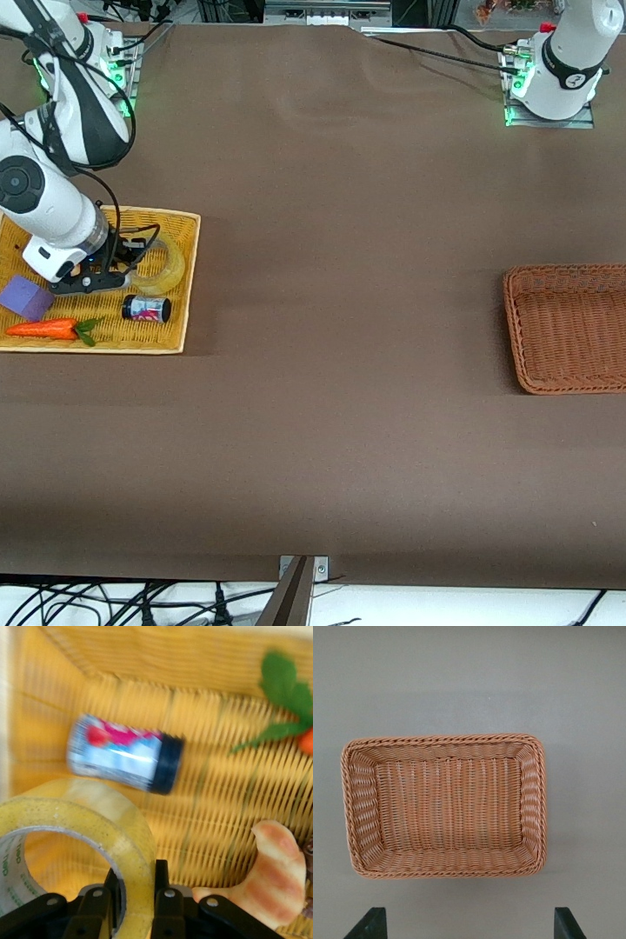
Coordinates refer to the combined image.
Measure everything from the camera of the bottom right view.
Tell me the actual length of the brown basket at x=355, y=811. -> 34.3 centimetres.
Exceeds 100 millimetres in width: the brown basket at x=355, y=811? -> Yes.
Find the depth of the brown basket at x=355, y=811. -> 49.6 centimetres.
